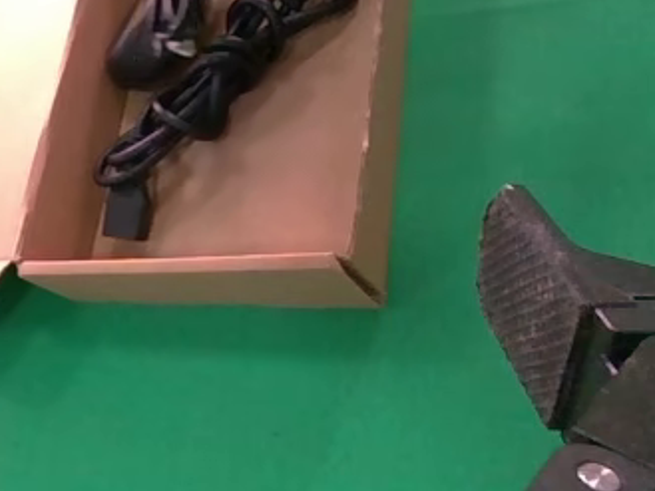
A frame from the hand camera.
Question: Checking: how far is the surface at (x=277, y=158) from the box near (x=214, y=279)? Report lengths in inches.
Answer: Roughly 3.3 inches

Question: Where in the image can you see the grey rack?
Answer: Not in frame

Question: depth of the surface at (x=488, y=390)
Report lengths in inches.
Answer: Roughly 15.0 inches

Question: How far back from the surface at (x=204, y=460) is the surface at (x=60, y=309) along the optical axis? Report lengths in inches.
Answer: Roughly 2.5 inches

